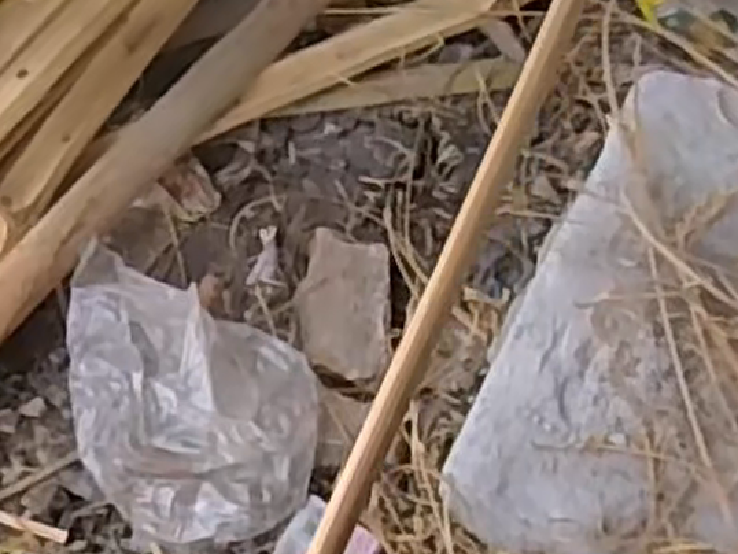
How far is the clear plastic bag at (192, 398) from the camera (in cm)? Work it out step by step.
Opposite edges: (192, 287), (192, 550)
True span ≈ 18.1 cm
Apparent span = 550 − 287 = 263 px
Focal length ≈ 1090 px
Depth = focal length × true span ÷ apparent span = 1090 × 18.1 ÷ 263 = 75.0 cm
